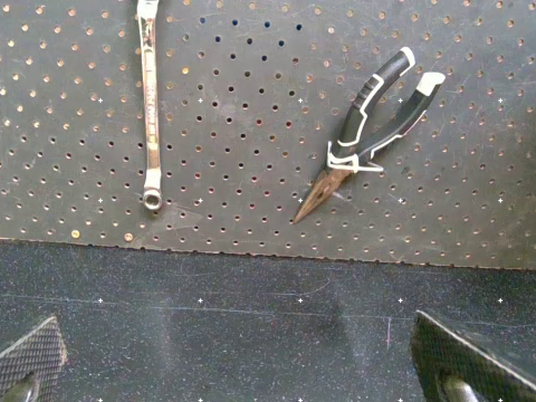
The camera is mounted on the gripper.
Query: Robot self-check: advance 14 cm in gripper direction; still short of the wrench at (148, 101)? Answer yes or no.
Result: yes
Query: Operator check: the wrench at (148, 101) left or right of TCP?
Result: left
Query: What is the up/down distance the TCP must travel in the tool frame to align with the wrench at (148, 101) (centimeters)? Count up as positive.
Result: +1.5
